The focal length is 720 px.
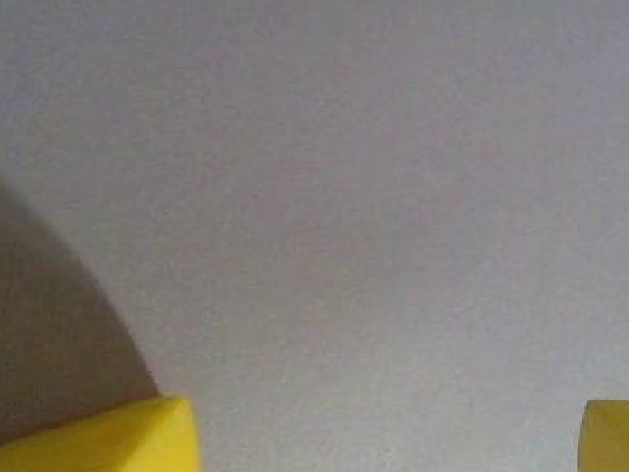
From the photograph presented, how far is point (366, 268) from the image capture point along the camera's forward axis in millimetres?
112

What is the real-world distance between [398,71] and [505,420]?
0.071m

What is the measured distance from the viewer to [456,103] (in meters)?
0.116

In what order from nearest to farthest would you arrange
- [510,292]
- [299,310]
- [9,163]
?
1. [9,163]
2. [299,310]
3. [510,292]

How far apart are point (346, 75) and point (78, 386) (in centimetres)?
5.5

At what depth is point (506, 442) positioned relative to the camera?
13.8cm

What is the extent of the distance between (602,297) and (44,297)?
111 millimetres

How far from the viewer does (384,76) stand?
0.107m

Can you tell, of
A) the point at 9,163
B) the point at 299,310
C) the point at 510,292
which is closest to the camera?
the point at 9,163

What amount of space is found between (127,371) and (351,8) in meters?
0.058

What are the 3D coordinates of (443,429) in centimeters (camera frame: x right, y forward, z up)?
(2.3, 12.8, -3.4)

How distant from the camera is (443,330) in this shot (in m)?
0.124

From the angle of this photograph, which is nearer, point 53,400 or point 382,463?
point 53,400

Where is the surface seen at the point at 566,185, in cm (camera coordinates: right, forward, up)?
(4.9, 13.6, 1.0)

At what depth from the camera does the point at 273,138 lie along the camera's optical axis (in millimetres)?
99

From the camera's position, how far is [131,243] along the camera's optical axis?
0.091 m

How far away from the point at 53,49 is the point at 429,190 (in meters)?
0.061

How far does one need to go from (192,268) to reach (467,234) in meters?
0.050

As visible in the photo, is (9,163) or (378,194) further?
(378,194)

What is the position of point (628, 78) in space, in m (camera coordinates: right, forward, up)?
(0.065, 0.141, 0.033)

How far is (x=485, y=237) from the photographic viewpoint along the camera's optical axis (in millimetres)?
126

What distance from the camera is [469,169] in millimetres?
120

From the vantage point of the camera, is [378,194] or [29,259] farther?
[378,194]
